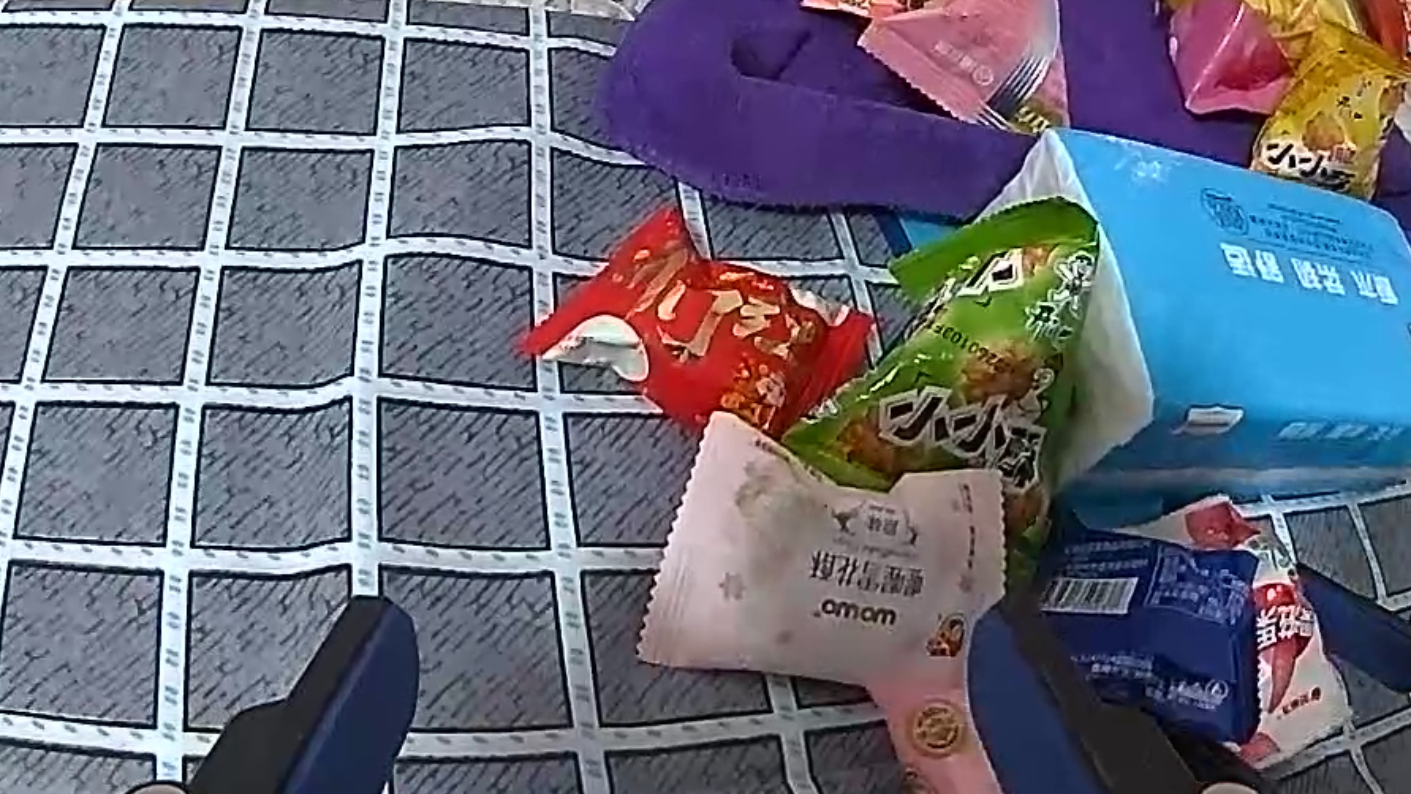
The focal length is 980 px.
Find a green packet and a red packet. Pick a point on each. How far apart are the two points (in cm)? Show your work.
Green packet: at (949, 370), depth ~ 20.4 cm
Red packet: at (693, 331), depth ~ 21.2 cm
Gap in the image plane ~ 5.6 cm
Depth gap = 21.2 - 20.4 = 0.8 cm
Straight-line distance = sqrt(gap in the image plane**2 + depth gap**2) = sqrt(5.6**2 + 0.8**2) = 5.7 cm
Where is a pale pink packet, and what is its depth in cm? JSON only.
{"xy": [821, 567], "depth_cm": 19.2}
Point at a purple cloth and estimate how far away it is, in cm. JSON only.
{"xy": [804, 52], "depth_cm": 30.7}
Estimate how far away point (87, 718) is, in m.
0.155
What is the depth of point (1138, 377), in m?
0.200
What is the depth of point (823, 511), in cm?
19.4
